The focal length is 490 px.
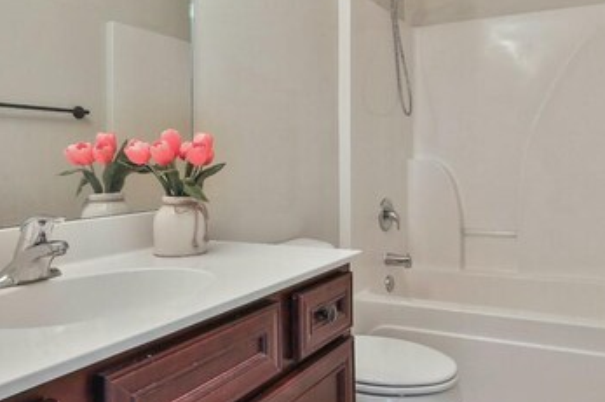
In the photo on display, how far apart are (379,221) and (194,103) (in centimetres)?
122

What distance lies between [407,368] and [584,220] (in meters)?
1.46

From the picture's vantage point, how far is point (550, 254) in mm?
2461

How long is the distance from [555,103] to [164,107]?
6.54ft

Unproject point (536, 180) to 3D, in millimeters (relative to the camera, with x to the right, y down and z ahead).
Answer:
(1269, -114, 2481)

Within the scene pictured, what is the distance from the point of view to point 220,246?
4.64 feet

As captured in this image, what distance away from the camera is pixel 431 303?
2.08 meters

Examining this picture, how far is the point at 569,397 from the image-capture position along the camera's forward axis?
179cm

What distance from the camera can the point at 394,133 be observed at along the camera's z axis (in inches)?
103

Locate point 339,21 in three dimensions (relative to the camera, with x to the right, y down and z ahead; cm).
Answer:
(17, -82, 215)

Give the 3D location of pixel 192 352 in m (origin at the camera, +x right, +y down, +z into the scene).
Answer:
(-0.17, 0.23, 0.83)

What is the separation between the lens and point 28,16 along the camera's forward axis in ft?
3.81

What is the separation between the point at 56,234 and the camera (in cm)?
121

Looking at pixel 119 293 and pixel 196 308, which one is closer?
pixel 196 308

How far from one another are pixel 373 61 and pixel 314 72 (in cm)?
49

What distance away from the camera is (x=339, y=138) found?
7.18ft

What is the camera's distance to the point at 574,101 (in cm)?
234

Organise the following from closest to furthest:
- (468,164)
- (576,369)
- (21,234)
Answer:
1. (21,234)
2. (576,369)
3. (468,164)

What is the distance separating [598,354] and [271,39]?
66.4 inches

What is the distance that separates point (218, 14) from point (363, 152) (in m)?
0.97

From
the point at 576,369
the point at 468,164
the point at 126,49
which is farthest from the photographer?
the point at 468,164

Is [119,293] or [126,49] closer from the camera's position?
[119,293]

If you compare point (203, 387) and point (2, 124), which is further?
point (2, 124)
